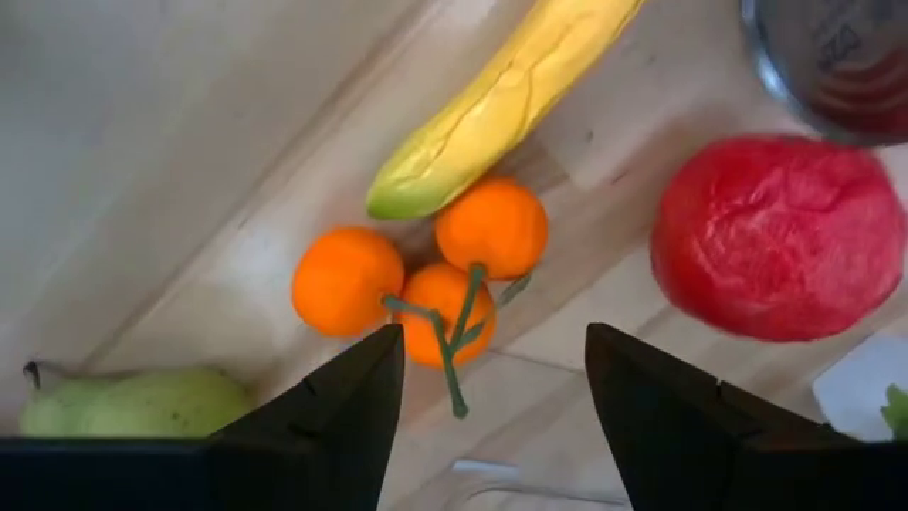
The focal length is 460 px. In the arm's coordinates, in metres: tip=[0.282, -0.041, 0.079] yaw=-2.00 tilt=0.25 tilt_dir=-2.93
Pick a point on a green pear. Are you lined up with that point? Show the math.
Green pear: at (128, 405)
Where the gripper would land: (460, 224)
Gap right in the image ≈ -0.129 m
Gap up in the image ≈ -0.062 m
Image right, in the arm's axes = (cos(yaw), sin(yaw)) = (cos(-2.00), sin(-2.00)) = (-0.416, -0.909)
Image up, in the arm's axes = (-sin(yaw), cos(yaw)) = (0.909, -0.416)
Move = gap right × image right + gap up × image up = -0.129 × (-0.416, -0.909) + (-0.062) × (0.909, -0.416) = (-0.003, 0.143) m
Target = tip + move = (0.282, -0.041) + (-0.003, 0.143) = (0.279, 0.102) m
Length of the move = √((-0.003)² + 0.143²) = 0.143 m
Lined up (within 0.02 m)? 0.143 ≥ 0.02, so no
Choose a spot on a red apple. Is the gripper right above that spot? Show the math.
Red apple: at (781, 233)
Where the gripper would land: (460, 224)
Gap right in the image ≈ 0.097 m
Gap up in the image ≈ 0.005 m
Image right, in the arm's axes = (cos(yaw), sin(yaw)) = (cos(-2.00), sin(-2.00)) = (-0.416, -0.909)
Image up, in the arm's axes = (-sin(yaw), cos(yaw)) = (0.909, -0.416)
Move = gap right × image right + gap up × image up = 0.097 × (-0.416, -0.909) + 0.005 × (0.909, -0.416) = (-0.036, -0.090) m
Target = tip + move = (0.282, -0.041) + (-0.036, -0.090) = (0.246, -0.131) m
Length of the move = √((-0.036)² + (-0.090)²) = 0.097 m
Lined up (within 0.02 m)? 0.097 ≥ 0.02, so no
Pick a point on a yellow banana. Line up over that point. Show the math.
Yellow banana: at (495, 98)
Where the gripper would land: (460, 224)
Gap right in the image ≈ 0.010 m
Gap up in the image ≈ 0.042 m
Image right, in the arm's axes = (cos(yaw), sin(yaw)) = (cos(-2.00), sin(-2.00)) = (-0.416, -0.909)
Image up, in the arm's axes = (-sin(yaw), cos(yaw)) = (0.909, -0.416)
Move = gap right × image right + gap up × image up = 0.010 × (-0.416, -0.909) + 0.042 × (0.909, -0.416) = (0.034, -0.027) m
Target = tip + move = (0.282, -0.041) + (0.034, -0.027) = (0.316, -0.068) m
Length of the move = √(0.034² + (-0.027)²) = 0.043 m
Lined up before moving (within 0.02 m)? 0.043 ≥ 0.02, so no
